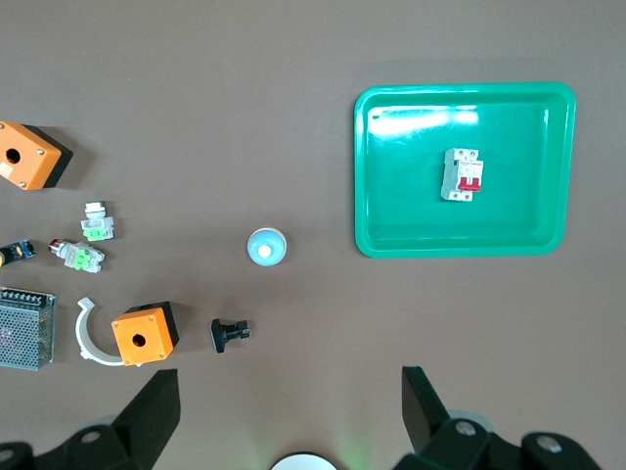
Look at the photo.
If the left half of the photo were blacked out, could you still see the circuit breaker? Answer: Yes.
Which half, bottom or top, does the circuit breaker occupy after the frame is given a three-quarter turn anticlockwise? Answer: Bottom.
